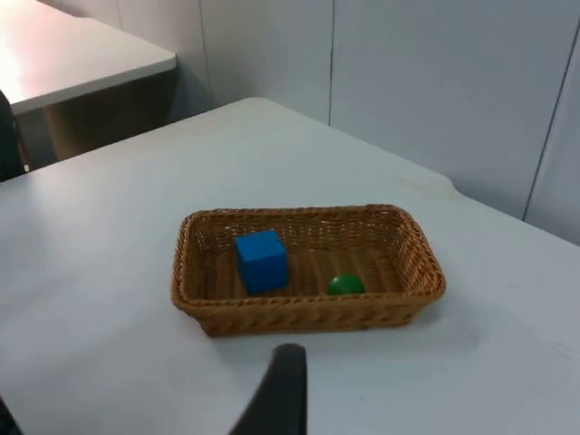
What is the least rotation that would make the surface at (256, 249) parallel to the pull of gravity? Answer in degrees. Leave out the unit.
89
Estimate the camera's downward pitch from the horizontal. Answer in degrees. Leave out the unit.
35
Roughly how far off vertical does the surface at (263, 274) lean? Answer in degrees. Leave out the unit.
1
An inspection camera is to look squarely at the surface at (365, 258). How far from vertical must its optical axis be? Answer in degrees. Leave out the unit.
1
